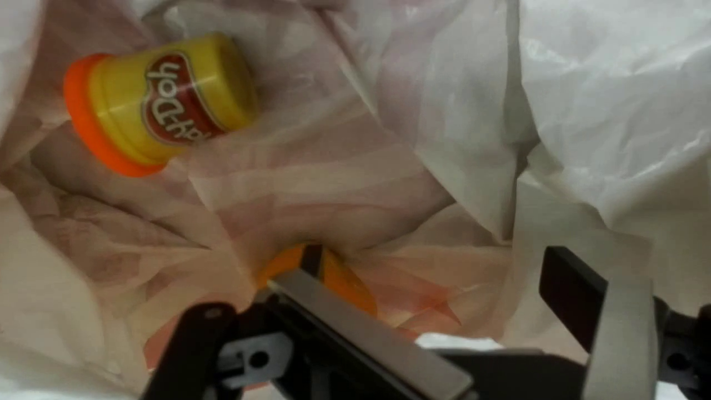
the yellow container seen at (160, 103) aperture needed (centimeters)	4.3
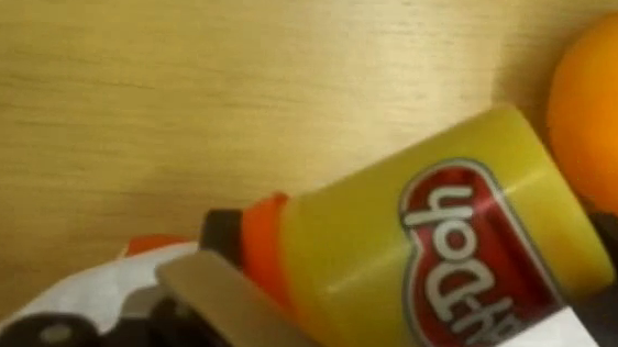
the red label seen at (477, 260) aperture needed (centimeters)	2.1
